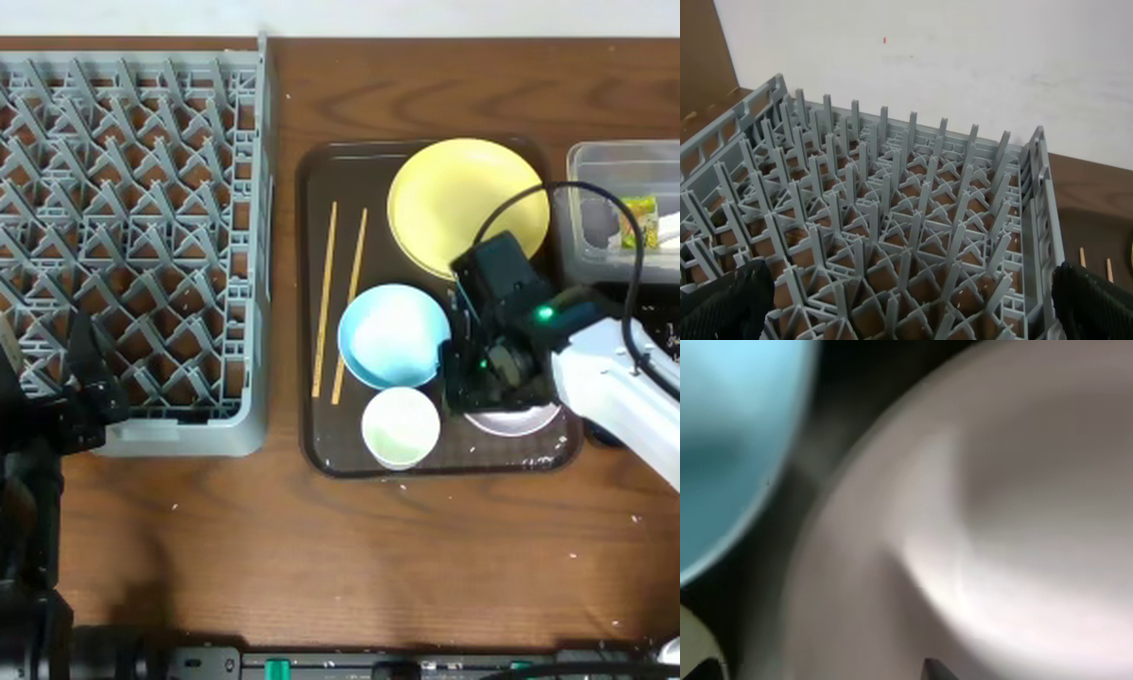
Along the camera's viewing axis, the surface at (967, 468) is 4.9 in out.
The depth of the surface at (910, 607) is 5.1 in.
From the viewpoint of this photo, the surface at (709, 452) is 4.9 in away.
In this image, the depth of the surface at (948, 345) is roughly 4.6 in.
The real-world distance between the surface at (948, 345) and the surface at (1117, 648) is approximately 3.2 in.
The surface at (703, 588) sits 5.6 in from the camera.
